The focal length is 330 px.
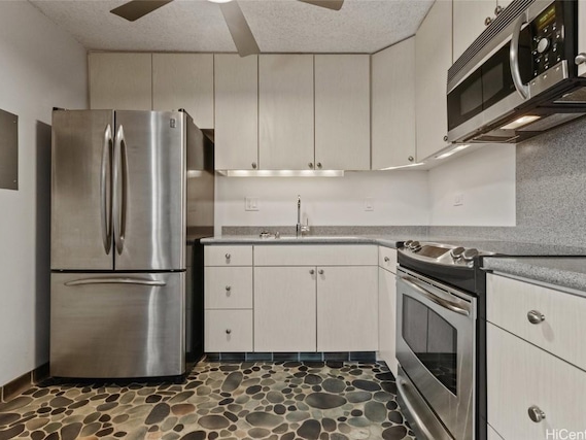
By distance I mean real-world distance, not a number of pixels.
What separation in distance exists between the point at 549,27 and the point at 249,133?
1.98 m

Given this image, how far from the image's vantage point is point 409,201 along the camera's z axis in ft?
9.24

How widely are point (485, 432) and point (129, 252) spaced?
76.4 inches

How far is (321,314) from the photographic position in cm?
231

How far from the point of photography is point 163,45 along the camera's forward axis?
2.56 m

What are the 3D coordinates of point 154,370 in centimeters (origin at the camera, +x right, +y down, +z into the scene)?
(-84, 91, 203)

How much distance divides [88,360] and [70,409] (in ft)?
1.03

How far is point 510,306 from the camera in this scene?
0.89 meters

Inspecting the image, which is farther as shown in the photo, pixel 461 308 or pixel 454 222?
pixel 454 222

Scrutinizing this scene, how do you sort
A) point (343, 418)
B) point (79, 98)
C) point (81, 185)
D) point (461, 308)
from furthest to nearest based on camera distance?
point (79, 98), point (81, 185), point (343, 418), point (461, 308)

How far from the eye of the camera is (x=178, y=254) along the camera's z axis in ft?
6.75

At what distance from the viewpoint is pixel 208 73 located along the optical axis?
103 inches

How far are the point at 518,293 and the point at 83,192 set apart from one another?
7.33 feet

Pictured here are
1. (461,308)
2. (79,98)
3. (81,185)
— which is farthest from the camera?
(79,98)

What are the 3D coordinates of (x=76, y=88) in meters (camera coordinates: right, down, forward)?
(-1.62, -0.99, 2.53)

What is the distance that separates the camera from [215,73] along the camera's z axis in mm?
2623

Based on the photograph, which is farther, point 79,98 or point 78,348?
point 79,98

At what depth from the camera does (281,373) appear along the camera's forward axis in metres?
2.15

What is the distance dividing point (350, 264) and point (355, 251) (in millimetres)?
93

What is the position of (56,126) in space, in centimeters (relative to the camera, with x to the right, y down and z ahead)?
(-144, -57, 205)

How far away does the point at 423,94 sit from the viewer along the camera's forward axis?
215cm

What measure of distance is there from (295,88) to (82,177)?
161 cm
